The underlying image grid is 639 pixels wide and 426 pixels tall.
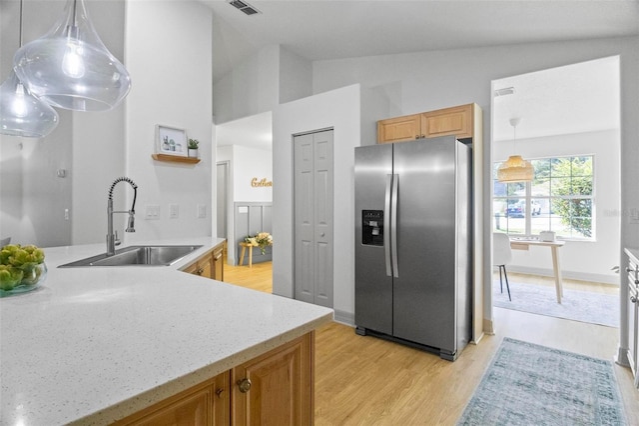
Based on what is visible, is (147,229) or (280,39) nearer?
(147,229)

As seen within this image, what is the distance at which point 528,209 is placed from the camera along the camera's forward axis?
19.4 ft

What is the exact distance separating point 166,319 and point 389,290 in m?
2.23

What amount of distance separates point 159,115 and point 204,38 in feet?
3.12

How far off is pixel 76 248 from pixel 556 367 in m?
3.53

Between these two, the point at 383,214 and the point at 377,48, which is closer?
the point at 383,214

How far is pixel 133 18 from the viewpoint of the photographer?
2789 mm

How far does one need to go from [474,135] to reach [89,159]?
3347 millimetres

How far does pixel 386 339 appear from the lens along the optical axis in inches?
116

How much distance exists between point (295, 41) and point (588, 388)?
13.4 ft

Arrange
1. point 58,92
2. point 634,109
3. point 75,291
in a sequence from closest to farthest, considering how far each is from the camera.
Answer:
point 75,291, point 58,92, point 634,109

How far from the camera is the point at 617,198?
5090mm

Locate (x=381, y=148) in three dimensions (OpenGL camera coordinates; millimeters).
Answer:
(541, 558, -2904)

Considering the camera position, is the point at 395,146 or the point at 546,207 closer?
the point at 395,146

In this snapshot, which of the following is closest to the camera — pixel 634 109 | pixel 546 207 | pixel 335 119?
pixel 634 109

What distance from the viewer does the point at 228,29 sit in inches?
149

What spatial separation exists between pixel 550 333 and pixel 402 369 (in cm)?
171

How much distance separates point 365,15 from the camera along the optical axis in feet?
9.87

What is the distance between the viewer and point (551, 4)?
89.7 inches

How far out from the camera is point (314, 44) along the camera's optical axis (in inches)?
152

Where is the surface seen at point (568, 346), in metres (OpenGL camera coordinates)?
(2.13, -1.14, -2.86)

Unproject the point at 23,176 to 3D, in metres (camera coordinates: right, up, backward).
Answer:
(-2.22, 0.27, -2.52)

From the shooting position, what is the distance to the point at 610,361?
257 cm
